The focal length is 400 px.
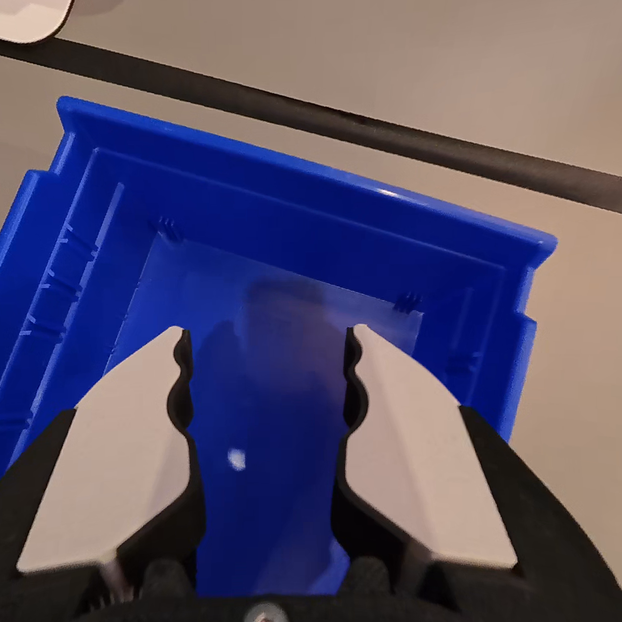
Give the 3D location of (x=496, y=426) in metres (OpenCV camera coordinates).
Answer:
(0.068, 0.044, 0.151)

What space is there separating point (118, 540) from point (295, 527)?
0.195 m

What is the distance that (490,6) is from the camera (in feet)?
1.045

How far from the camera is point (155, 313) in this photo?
249 millimetres

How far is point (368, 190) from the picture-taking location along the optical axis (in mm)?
168

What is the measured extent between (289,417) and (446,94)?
0.803 feet

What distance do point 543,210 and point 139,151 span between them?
0.252m

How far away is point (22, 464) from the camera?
0.228 ft

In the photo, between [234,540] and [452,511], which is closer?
[452,511]

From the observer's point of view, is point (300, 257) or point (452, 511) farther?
point (300, 257)

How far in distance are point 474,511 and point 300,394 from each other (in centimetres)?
18.0

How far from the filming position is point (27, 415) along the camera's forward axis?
18.1cm

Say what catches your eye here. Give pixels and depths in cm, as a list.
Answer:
- dark strip (464, 156): 29.2 cm
- blue bin (285, 197): 18.6 cm
- grey table (362, 34): 30.8 cm

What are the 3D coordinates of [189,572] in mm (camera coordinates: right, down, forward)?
(-72, 155, 211)

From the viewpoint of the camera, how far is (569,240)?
0.926 feet

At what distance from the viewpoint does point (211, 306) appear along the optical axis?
25.3 cm

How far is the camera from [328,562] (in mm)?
223
